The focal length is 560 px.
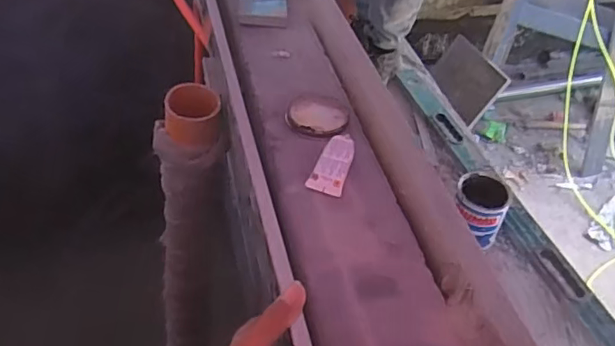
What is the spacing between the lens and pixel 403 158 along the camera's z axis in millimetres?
697

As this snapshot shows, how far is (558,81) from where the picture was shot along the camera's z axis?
2.701 meters

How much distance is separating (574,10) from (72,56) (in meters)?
1.786

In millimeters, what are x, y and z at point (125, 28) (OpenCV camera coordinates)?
(-478, -379, 1463)

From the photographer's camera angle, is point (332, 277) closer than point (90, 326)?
Yes

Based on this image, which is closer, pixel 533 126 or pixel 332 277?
pixel 332 277

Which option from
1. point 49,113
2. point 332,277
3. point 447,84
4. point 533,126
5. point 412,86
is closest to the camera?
point 332,277

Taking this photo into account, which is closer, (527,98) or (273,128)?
(273,128)

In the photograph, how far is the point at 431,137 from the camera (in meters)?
1.327

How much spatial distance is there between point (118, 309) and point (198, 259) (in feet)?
2.706

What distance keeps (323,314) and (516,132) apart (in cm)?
221.0

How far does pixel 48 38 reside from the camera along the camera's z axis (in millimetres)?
1467

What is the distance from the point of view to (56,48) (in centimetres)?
149.4

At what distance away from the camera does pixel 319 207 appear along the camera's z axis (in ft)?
2.165

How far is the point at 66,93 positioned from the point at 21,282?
680 millimetres

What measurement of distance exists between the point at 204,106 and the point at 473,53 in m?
1.461

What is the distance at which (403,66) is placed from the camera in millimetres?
1506

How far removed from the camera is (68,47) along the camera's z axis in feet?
4.902

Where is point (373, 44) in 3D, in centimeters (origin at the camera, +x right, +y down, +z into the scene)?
(15.6, -30.4, 131.3)

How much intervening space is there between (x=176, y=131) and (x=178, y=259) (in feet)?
1.185

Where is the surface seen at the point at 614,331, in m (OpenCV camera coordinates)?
(0.497, 0.257, 0.900)

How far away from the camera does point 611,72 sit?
2258 mm

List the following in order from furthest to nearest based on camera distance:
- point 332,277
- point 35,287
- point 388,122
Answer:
point 35,287, point 388,122, point 332,277
